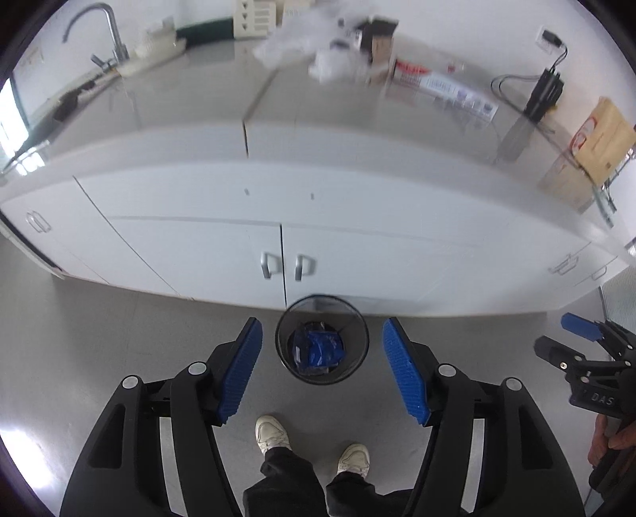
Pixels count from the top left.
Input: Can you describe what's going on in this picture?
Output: A wide-angle view shows a gripper with blue pads open around a dark round bin on a grey floor, in front of white cabinets and a counter, with someone's feet at the bottom.
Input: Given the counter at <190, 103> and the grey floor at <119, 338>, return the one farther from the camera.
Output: Farther: the grey floor
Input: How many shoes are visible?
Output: Two shoes.
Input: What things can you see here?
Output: A counter, a faucet, white cabinets, clear plastic, a long box, a black adapter with a cable, a dark bin, grippers with blue pads, a hand and a pair of shoes.
